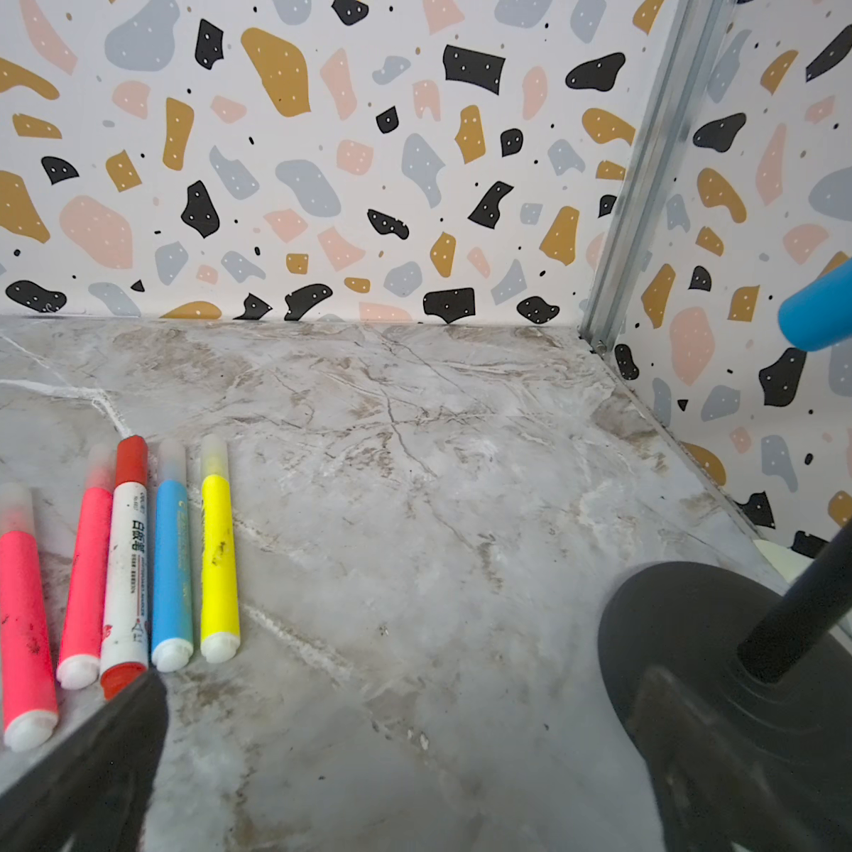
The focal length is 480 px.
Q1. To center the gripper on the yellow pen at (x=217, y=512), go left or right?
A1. It's left for the yellow pen at (x=217, y=512).

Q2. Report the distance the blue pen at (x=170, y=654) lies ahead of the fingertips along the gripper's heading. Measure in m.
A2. Around 0.069 m forward.

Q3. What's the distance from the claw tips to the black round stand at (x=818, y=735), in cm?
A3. Distance is 19.3 cm.

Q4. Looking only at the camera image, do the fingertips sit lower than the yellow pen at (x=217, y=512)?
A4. Yes.

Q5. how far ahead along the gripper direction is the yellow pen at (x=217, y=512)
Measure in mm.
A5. Roughly 137 mm ahead of the tips.

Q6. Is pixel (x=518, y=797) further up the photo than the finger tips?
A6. No.

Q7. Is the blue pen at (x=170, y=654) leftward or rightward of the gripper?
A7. Left, I think.

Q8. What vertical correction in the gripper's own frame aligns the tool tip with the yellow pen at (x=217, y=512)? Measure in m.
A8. You'd move 0.060 m down.

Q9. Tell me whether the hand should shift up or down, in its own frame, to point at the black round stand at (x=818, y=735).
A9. Move the gripper down.

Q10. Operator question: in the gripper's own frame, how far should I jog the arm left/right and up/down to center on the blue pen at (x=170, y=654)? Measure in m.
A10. Move the gripper 0.095 m left and 0.075 m down.

